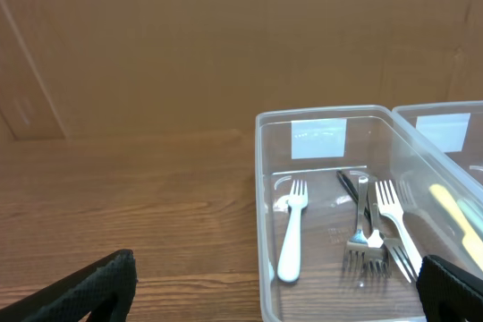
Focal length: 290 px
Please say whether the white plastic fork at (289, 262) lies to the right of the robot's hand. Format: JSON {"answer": true}
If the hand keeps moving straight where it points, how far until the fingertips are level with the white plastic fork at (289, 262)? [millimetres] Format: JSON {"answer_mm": 149}
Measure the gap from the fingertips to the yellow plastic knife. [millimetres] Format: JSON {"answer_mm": 294}
